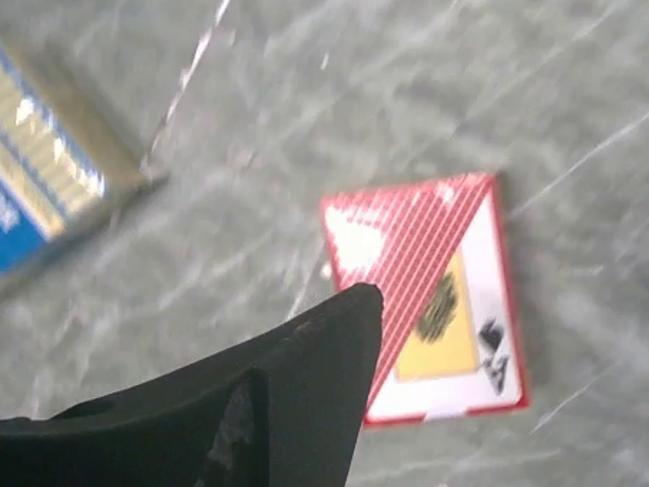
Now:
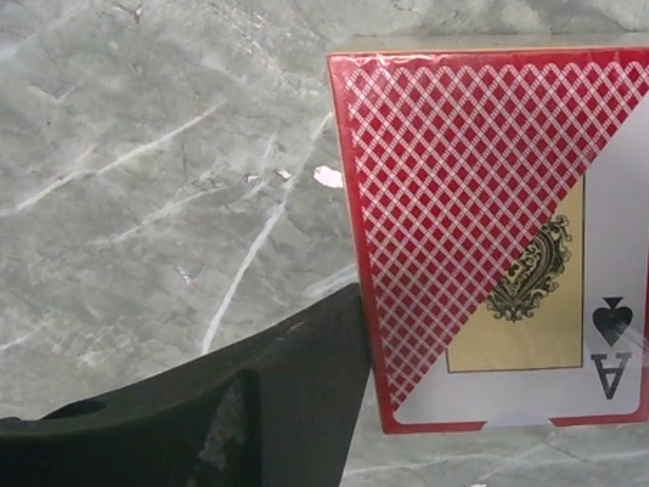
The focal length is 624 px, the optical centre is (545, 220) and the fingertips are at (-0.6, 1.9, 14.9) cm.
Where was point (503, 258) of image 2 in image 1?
[419, 304]
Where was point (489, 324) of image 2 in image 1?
[417, 347]
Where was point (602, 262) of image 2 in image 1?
[479, 299]
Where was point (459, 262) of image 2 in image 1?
[393, 310]
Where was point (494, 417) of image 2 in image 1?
[430, 411]
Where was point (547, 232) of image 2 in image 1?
[443, 284]
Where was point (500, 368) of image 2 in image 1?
[428, 376]
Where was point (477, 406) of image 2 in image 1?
[418, 404]
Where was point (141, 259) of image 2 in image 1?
[223, 332]
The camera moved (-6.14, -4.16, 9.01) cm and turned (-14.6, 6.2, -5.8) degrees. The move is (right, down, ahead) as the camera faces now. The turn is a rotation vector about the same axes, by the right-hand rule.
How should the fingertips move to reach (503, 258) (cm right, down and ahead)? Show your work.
Match in image 1: (419, 304)
Lens distortion: small
Without the rotation = (419, 304) rotated by (14.6, -6.2, 5.8) degrees = (347, 127)
Shift in x = 347 − 503 = -156 px
Pixels from centre = 347 − 545 = -198 px
Depth = (focal length × move right − pixels from centre × move ahead) ÷ shift = (624 × (-6.14) − (-198) × 9.01) ÷ (-156) = (-3831.36 − (-1783.98)) ÷ (-156) = -2047.38 ÷ (-156) = 13.1 cm
Right of the camera = (x − centre x) × depth ÷ focal length = (503 − 545) × 13.1 ÷ 624 = -0.9 cm
Down from the camera = (y − centre y) × depth ÷ focal length = (258 − 220) × 13.1 ÷ 624 = 0.8 cm
From the fingertips = (right, down, depth) − fingertips = (-0.9, 0.8, 13.1) − (-0.6, 1.9, 14.9) = (-0.3, -1.1, -1.8) cm
If I closed now, would that point be between the fingertips? no
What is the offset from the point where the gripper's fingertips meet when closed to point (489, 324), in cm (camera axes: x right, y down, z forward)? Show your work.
Match in image 1: (417, 347)
Lens distortion: small
Without the rotation = (417, 347) rotated by (14.6, -6.2, 5.8) degrees = (343, 171)
Shift in y = 171 − 324 = -153 px
Pixels from centre = 171 − 220 = -49 px
Depth = (focal length × move down − pixels from centre × move ahead) ÷ shift = (624 × (-4.16) − (-49) × 9.01) ÷ (-153) = (-2595.84 − (-441.49)) ÷ (-153) = -2154.35 ÷ (-153) = 14.1 cm
Right of the camera = (x − centre x) × depth ÷ focal length = (489 − 545) × 14.1 ÷ 624 = -1.3 cm
Down from the camera = (y − centre y) × depth ÷ focal length = (324 − 220) × 14.1 ÷ 624 = 2.3 cm
From the fingertips = (right, down, depth) − fingertips = (-1.3, 2.3, 14.1) − (-0.6, 1.9, 14.9) = (-0.7, 0.4, -0.8) cm
If I closed now, would that point be between the fingertips? yes
